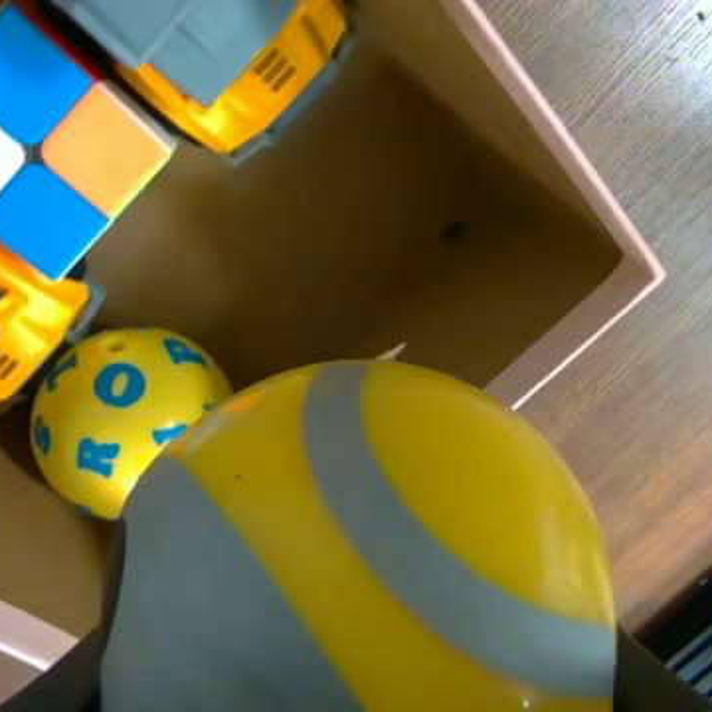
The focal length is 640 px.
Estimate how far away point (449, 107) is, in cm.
19.9
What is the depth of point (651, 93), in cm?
23.8
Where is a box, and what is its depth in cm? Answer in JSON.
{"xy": [420, 228], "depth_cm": 24.0}
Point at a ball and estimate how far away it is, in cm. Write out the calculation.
Position in the image: (129, 388)
Endpoints: (49, 481), (179, 337)
Apparent size = √((179 - 49)² + (481 - 337)²) = 194 px
Actual size ≈ 6.0 cm
Depth = focal length × actual size / apparent size = 640 × 6.0 / 194 = 19.8 cm
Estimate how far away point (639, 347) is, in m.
0.29
